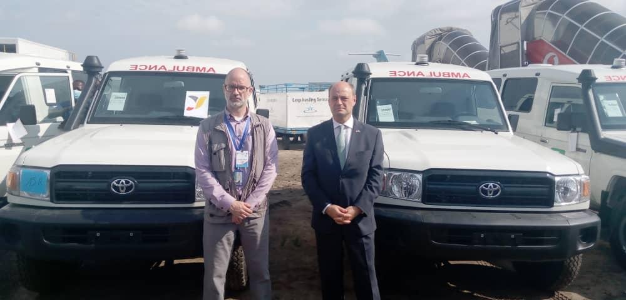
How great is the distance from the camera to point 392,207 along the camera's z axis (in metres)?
3.86

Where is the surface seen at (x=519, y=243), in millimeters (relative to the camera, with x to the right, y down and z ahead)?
(1534, 696, 3654)

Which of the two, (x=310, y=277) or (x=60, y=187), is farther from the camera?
(x=310, y=277)

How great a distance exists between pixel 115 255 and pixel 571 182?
3.49 metres

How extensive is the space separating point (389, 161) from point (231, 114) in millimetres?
1299

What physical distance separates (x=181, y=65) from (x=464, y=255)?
11.3ft

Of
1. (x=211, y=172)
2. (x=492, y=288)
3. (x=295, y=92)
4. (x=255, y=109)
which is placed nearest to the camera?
(x=211, y=172)

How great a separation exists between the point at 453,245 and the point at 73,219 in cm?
276

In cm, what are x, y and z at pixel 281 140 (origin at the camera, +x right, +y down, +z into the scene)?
(-123, -35, 1917)

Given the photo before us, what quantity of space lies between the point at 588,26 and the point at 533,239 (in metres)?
10.2

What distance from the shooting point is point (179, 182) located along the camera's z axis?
3.68 metres

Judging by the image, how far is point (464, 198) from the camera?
3793 mm

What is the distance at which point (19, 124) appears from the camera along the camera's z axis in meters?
5.21

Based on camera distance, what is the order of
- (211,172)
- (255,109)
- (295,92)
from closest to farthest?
1. (211,172)
2. (255,109)
3. (295,92)

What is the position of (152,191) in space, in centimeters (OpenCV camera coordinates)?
(-120, 31, 366)

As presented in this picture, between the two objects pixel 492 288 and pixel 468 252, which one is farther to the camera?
pixel 492 288

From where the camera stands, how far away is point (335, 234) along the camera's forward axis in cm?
330

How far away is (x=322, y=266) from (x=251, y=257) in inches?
19.4

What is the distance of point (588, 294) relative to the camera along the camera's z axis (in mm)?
4453

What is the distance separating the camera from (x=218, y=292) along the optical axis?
3.25 meters

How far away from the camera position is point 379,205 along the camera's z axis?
3896mm

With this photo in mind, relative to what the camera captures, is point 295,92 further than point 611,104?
Yes

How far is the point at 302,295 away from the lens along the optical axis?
4324mm
